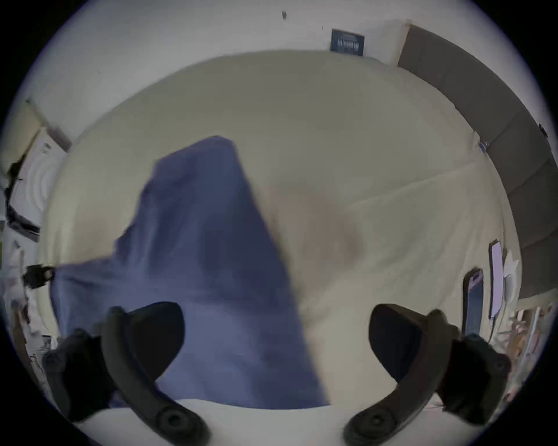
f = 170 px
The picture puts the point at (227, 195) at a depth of 17.8 centimetres.
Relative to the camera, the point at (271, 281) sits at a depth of 14.8 centimetres.
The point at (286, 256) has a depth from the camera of 15.5 centimetres.
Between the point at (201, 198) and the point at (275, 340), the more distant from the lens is the point at (201, 198).
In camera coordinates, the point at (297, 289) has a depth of 14.5 centimetres.
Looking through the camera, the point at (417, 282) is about 14.0 centimetres away.
